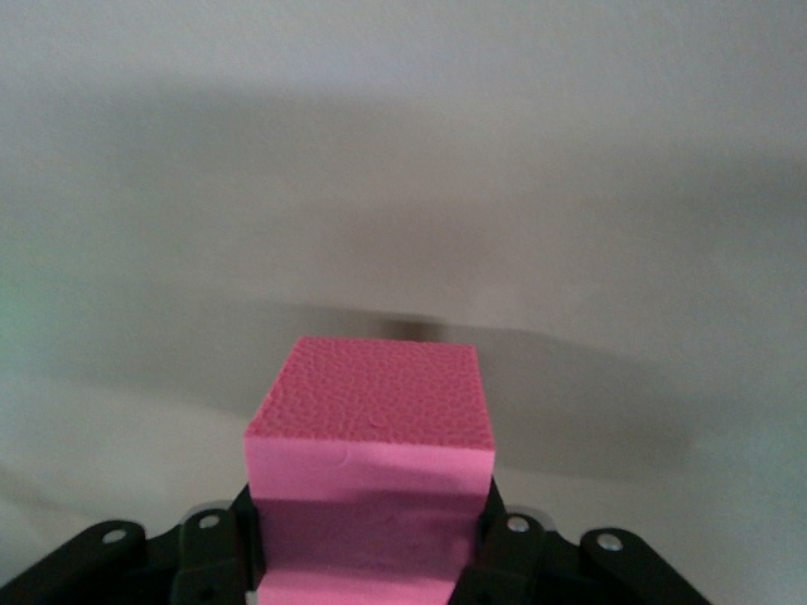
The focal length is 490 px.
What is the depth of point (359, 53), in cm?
15.4
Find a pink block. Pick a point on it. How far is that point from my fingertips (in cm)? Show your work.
Where the fingertips would meet: pixel (376, 492), depth ≈ 16.4 cm
Pink block: pixel (368, 440), depth ≈ 11.4 cm
Forward = object depth - fingertip depth = 11.4 - 16.4 = -5.0 cm
Right of the fingertips ≈ 0.1 cm
Down from the fingertips ≈ -3.1 cm
Distance = √(forward² + right² + down²) = √((-5.0)² + 0.1² + (-3.1)²) = 5.9 cm
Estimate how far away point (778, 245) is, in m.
0.17
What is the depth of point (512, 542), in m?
0.11
